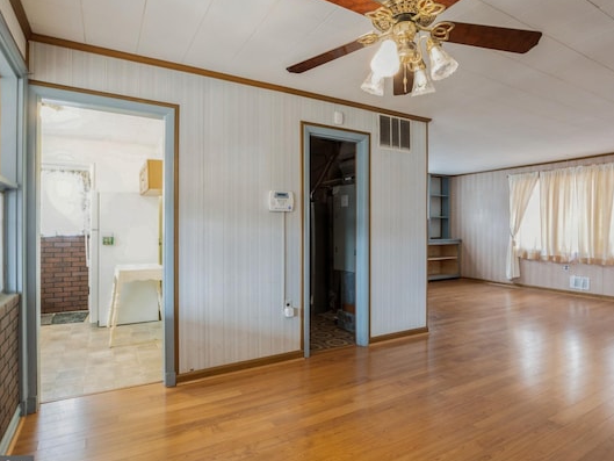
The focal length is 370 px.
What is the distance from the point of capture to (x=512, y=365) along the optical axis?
3.22 metres

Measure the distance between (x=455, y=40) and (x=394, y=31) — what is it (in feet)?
1.14

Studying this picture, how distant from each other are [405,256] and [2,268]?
3460 mm

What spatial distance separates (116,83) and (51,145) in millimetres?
2966

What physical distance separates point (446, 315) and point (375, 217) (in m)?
2.28

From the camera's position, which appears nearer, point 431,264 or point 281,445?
point 281,445

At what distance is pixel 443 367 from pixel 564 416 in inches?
40.0

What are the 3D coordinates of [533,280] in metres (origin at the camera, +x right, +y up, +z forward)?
(4.55, -1.00, 7.16)

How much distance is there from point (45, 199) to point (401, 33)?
18.5ft

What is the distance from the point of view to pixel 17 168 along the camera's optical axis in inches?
94.2

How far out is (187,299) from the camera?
9.71 feet

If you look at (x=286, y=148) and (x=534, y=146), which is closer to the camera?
(x=286, y=148)

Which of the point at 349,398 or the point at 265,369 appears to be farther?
the point at 265,369

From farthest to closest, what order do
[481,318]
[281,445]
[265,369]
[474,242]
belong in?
[474,242], [481,318], [265,369], [281,445]

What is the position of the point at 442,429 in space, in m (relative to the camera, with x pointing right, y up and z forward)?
(0.83, -1.21, 2.20)

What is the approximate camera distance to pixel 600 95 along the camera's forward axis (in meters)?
3.29

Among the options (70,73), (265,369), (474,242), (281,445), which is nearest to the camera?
(281,445)

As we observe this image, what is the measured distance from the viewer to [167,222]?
9.51 ft

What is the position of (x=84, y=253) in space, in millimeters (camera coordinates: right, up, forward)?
(-3241, -341, 5552)

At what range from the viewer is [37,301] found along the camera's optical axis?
257 cm

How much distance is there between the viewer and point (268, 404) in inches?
101

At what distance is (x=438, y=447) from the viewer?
2.01 meters

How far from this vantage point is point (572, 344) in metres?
3.78
